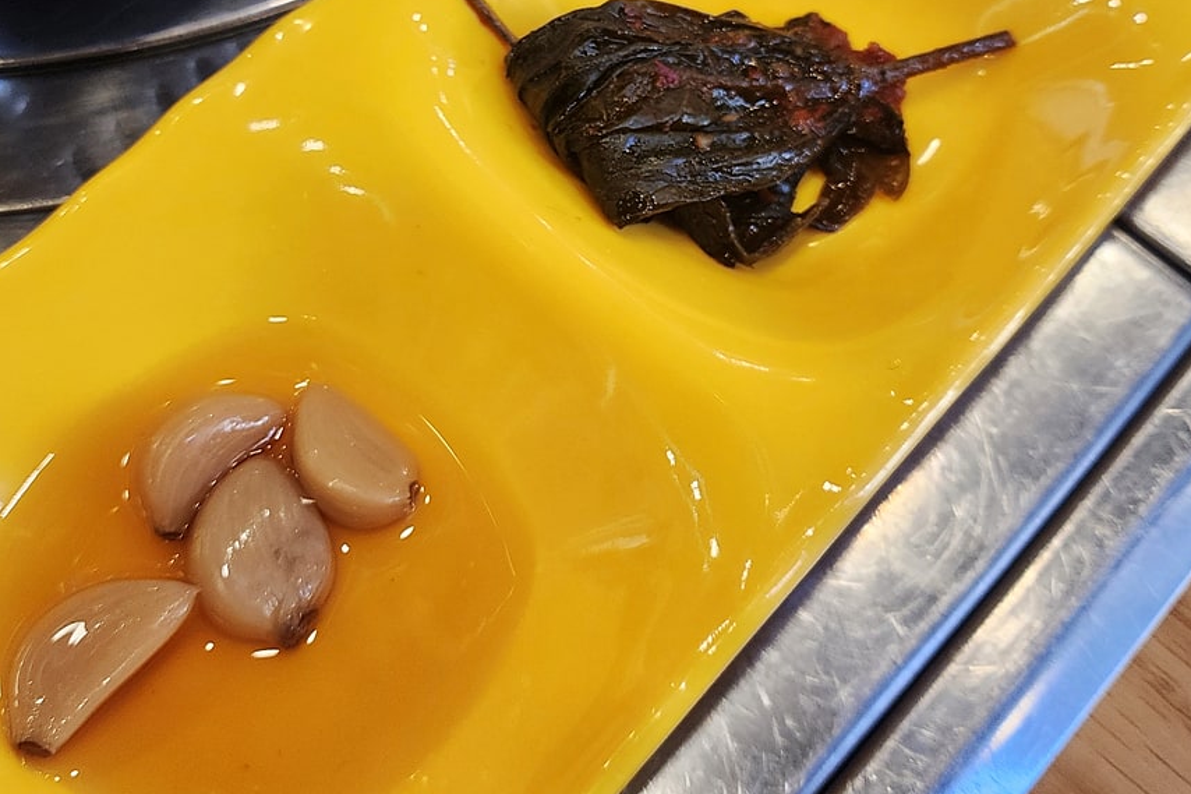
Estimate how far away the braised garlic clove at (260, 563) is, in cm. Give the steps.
Edges: (262, 454), (262, 646)
True size ≈ 2.7 cm
Size in pixels = 646 - 454 = 192 px
Focal length ≈ 1330 px
Distance = focal length * true size / size in pixels = 1330 * 2.7 / 192 = 18.7 cm
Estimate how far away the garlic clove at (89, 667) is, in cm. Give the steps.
Edges: (12, 743), (177, 580)
True size ≈ 3.2 cm
Size in pixels = sqrt((177 - 12)^2 + (743 - 580)^2) = 232 px
Distance = focal length * true size / size in pixels = 1330 * 3.2 / 232 = 18.3 cm
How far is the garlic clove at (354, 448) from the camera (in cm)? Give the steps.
Edges: (298, 396), (412, 511)
True size ≈ 2.4 cm
Size in pixels = sqrt((412 - 298)^2 + (511 - 396)^2) = 162 px
Distance = focal length * true size / size in pixels = 1330 * 2.4 / 162 = 19.7 cm
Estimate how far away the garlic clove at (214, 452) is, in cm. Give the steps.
Edges: (272, 399), (151, 527)
True size ≈ 2.6 cm
Size in pixels = sqrt((272 - 151)^2 + (527 - 399)^2) = 176 px
Distance = focal length * true size / size in pixels = 1330 * 2.6 / 176 = 19.6 cm
